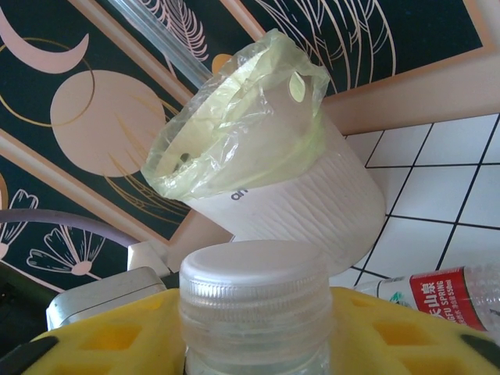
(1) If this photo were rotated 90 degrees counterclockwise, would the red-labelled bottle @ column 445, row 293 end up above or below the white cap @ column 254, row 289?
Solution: above
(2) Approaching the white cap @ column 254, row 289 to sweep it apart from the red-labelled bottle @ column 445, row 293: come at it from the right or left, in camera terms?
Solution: right
